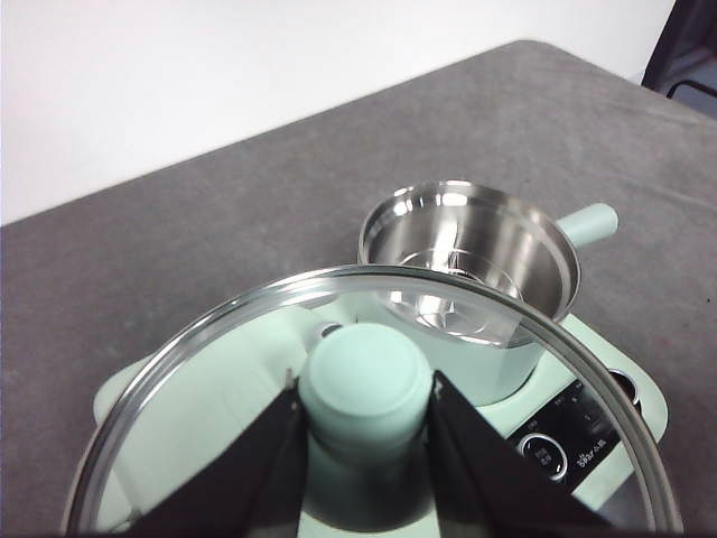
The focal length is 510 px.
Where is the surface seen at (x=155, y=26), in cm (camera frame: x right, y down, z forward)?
(-22.4, -25.7, 54.1)

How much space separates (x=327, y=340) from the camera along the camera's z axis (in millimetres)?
116

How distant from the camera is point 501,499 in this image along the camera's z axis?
72 mm

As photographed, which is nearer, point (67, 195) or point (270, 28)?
point (67, 195)

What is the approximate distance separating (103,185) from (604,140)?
2.224ft

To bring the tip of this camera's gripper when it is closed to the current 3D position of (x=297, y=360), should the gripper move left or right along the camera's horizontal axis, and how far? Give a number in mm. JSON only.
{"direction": "left", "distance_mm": 51}

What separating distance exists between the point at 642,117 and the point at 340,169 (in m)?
0.496

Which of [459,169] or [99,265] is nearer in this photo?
[99,265]

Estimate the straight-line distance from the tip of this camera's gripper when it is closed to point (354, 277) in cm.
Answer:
7.4

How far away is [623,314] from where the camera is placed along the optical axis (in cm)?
51.9

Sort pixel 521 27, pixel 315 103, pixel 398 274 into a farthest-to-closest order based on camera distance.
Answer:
1. pixel 521 27
2. pixel 315 103
3. pixel 398 274

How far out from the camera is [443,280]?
0.612 feet

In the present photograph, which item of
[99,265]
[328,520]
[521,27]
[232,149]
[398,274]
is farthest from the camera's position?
[521,27]

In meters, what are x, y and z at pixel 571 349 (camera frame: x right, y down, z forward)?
(0.065, 0.025, 0.162)

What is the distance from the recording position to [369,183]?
0.644 m

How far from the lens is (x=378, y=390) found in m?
0.104

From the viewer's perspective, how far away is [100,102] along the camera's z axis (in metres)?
0.550

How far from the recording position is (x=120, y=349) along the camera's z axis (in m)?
0.457

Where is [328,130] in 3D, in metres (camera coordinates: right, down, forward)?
(-0.054, -0.196, 0.719)

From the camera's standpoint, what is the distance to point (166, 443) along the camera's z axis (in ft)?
1.089

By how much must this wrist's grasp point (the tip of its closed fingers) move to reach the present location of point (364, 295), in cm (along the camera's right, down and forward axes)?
(-0.2, -2.0, 7.2)

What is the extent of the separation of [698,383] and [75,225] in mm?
648

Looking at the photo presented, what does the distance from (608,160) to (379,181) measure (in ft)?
1.071

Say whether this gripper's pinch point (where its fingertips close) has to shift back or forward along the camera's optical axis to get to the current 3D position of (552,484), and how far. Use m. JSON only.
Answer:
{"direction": "back", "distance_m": 0.048}

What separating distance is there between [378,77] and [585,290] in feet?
1.517

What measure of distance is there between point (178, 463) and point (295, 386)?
23.9 cm

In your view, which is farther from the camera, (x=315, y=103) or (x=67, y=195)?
(x=315, y=103)
